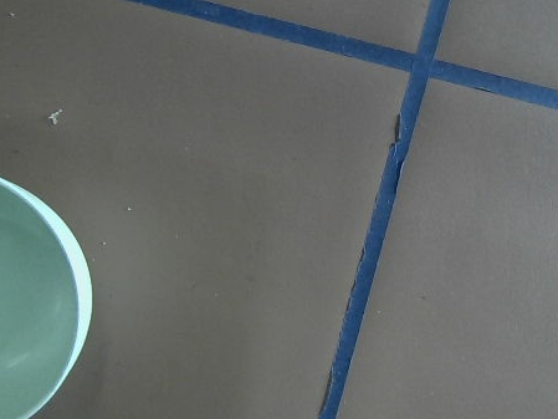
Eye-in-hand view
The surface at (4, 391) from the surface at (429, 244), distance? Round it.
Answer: Approximately 24 cm
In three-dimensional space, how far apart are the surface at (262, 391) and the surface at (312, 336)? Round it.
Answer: Approximately 4 cm
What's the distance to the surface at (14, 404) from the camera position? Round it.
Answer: Approximately 29 cm
